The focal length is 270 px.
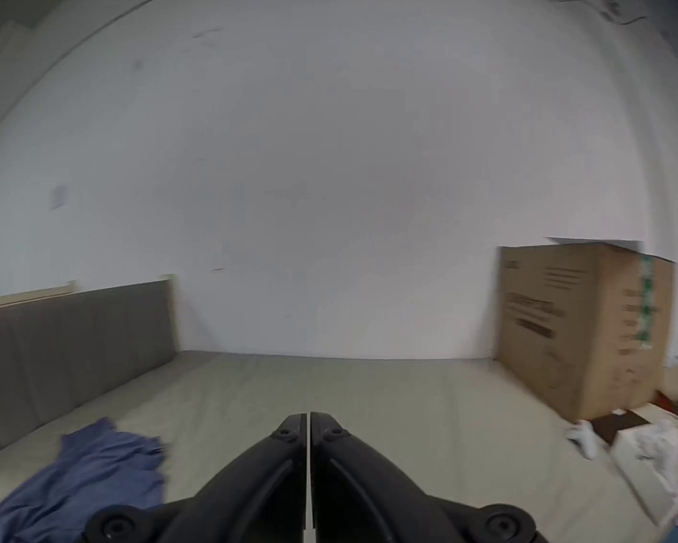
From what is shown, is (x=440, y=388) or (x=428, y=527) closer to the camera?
(x=428, y=527)

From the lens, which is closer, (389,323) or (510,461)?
(510,461)

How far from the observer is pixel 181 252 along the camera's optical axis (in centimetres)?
116.2

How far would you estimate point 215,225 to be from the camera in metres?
1.150

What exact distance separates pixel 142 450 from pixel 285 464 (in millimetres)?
602

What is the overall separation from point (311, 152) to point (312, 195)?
0.196m

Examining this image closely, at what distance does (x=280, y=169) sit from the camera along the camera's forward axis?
44.40 inches

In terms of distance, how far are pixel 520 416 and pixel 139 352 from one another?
1349 mm

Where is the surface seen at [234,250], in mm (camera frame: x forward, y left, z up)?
(1151, 460, 100)

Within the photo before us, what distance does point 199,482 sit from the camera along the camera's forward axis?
35.7 cm

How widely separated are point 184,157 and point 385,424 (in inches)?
55.38

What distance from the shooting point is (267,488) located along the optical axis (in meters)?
0.056

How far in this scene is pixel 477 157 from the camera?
108.9 cm

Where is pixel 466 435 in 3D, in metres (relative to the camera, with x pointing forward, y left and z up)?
(0.545, -0.326, -0.385)

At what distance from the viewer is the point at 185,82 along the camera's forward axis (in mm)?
1125

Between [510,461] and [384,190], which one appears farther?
[384,190]

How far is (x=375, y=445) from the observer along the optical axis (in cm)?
52.6

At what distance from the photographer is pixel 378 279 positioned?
113.1cm

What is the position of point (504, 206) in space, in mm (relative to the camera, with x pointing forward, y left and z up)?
(1093, -754, 311)

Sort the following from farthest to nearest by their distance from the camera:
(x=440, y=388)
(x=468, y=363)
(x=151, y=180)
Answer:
(x=151, y=180) → (x=468, y=363) → (x=440, y=388)

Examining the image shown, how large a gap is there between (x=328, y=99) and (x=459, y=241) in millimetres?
853

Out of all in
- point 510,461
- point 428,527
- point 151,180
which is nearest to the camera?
point 428,527
